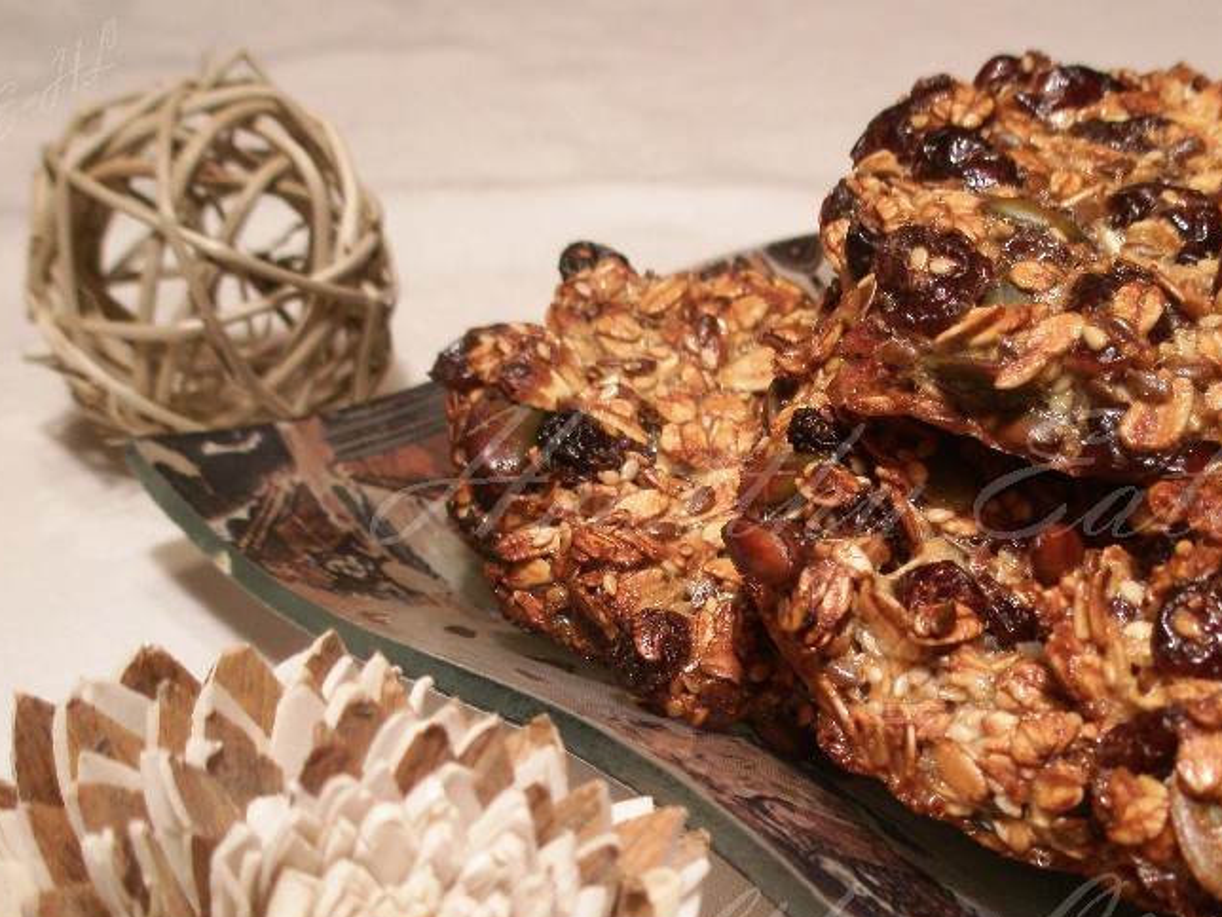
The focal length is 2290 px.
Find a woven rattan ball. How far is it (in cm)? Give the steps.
Position in the image: (207, 257)
Edge pixels: (55, 145), (378, 386)
Span in the image = sqrt((378 - 55)**2 + (386 - 145)**2) = 403 px
True span ~ 4.7 cm
Distance = focal length * true span / span in the image = 2290 * 4.7 / 403 = 26.7 cm
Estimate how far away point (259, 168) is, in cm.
27.7
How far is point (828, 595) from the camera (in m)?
0.197
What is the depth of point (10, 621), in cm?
25.8
